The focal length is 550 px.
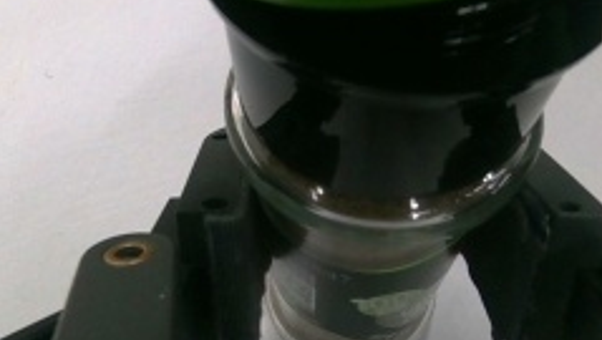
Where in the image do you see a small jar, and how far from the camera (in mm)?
(363,232), 64 mm

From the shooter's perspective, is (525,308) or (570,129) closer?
(525,308)

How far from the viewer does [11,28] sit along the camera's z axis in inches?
7.67

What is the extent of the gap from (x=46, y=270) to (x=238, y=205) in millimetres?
98

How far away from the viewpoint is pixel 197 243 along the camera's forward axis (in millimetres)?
70

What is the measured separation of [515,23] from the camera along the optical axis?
4.2cm

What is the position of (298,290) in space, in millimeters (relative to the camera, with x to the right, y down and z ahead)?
(0, 20, 88)

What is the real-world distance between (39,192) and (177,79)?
0.054 m

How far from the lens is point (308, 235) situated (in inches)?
2.73

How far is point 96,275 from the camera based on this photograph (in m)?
0.060

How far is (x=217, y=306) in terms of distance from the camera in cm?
7.1

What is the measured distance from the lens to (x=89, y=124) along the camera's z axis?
0.172 m

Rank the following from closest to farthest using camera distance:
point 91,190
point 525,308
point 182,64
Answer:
point 525,308, point 91,190, point 182,64

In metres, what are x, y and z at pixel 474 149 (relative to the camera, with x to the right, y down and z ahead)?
(0.018, -0.002, 0.056)

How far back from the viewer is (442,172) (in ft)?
0.189

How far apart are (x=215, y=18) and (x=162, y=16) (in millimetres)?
18

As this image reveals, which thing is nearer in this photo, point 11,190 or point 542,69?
point 542,69

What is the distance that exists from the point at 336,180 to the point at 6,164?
5.39 inches
